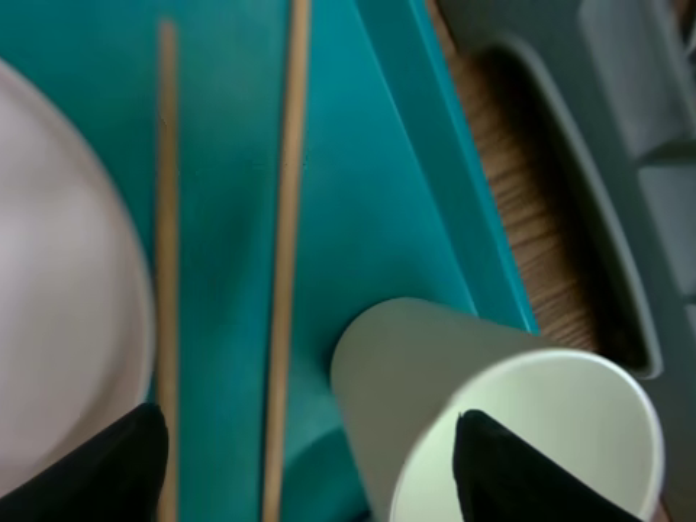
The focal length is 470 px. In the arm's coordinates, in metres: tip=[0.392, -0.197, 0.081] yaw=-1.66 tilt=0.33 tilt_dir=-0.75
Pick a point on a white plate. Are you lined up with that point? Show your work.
White plate: at (0, 328)
Where the gripper would land: (263, 308)
Offset right in the image ≈ -0.089 m
Offset up in the image ≈ -0.002 m
Image right, in the arm's axes = (cos(yaw), sin(yaw)) = (cos(-1.66), sin(-1.66)) = (-0.089, -0.996)
Image up, in the arm's axes = (-sin(yaw), cos(yaw)) = (0.996, -0.089)
Move = offset right × image right + offset up × image up = -0.089 × (-0.089, -0.996) + (-0.002) × (0.996, -0.089) = (0.006, 0.089) m
New position = tip + move = (0.392, -0.197) + (0.006, 0.089) = (0.398, -0.108) m
Distance to move = √(0.006² + 0.089²) = 0.089 m
Lined up (within 0.02 m)? 0.089 ≥ 0.02, so no
